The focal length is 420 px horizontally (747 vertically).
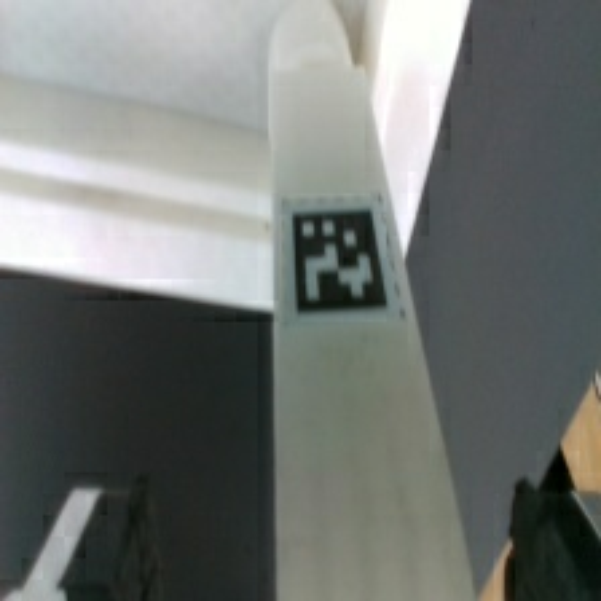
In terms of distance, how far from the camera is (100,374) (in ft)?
0.77

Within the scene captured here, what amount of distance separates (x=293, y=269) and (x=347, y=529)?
0.04m

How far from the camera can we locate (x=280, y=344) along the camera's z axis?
0.09 m

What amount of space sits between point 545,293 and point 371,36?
146mm

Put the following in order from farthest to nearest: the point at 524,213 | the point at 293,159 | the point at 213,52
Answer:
the point at 524,213
the point at 213,52
the point at 293,159

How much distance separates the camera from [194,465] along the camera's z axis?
0.887 ft

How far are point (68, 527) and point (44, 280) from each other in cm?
16.3

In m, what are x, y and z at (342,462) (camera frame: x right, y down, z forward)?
(0.007, 0.017, 0.077)

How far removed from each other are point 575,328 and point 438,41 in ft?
0.54

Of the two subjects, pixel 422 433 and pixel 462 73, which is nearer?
pixel 422 433

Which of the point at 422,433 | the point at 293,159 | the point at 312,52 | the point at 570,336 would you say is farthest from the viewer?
the point at 570,336

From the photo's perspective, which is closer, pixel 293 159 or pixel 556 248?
pixel 293 159

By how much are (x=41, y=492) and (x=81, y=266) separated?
14.4 centimetres

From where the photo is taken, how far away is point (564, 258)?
0.23 m

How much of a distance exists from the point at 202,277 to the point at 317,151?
0.256 ft

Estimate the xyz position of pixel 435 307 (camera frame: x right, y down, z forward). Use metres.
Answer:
(0.072, 0.004, 0.233)

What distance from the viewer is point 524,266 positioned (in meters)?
0.23

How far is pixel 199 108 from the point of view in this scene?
177 mm

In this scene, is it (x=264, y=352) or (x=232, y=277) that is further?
(x=264, y=352)

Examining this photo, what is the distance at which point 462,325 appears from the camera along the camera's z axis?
0.24 metres

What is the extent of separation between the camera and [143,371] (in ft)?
0.77

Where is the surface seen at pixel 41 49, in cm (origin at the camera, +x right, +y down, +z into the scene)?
(-10.1, -5.3, 16.2)

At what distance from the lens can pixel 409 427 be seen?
0.08 metres
